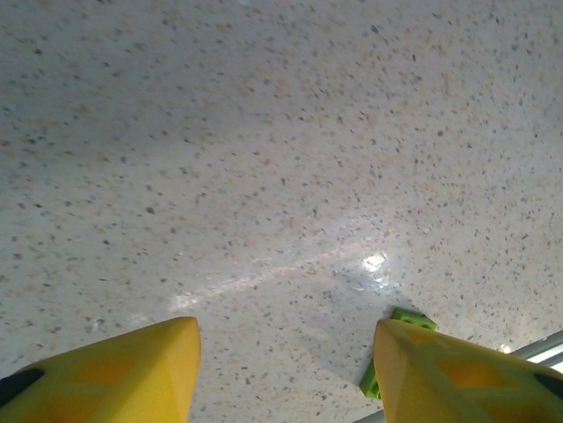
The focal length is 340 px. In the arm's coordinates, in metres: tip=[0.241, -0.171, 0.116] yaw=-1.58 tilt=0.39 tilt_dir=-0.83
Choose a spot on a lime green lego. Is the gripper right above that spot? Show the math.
Lime green lego: pixel (368, 385)
Where the gripper would land: (233, 233)
Offset right in the image ≈ 0.089 m
Offset up in the image ≈ -0.114 m
Image right, in the arm's axes = (cos(yaw), sin(yaw)) = (cos(-1.58), sin(-1.58)) = (-0.009, -1.000)
Image up, in the arm's axes = (-sin(yaw), cos(yaw)) = (1.000, -0.009)
Move = offset right × image right + offset up × image up = 0.089 × (-0.009, -1.000) + (-0.114) × (1.000, -0.009) = (-0.115, -0.088) m
New position = tip + move = (0.241, -0.171) + (-0.115, -0.088) = (0.126, -0.259) m
Length of the move = √((-0.115)² + (-0.088)²) = 0.145 m
Lined up (within 0.02 m)? 0.145 ≥ 0.02, so no
